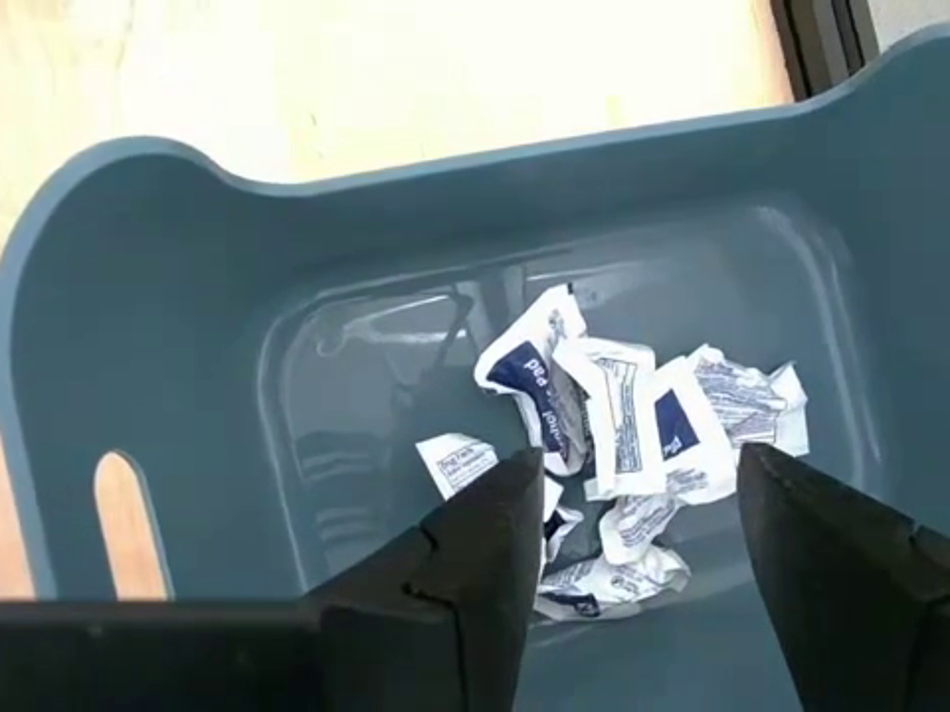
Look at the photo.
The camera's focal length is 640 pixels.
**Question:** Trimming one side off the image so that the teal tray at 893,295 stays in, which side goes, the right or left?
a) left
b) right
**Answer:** a) left

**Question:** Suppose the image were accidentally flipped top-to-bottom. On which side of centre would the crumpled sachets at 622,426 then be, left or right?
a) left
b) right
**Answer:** b) right

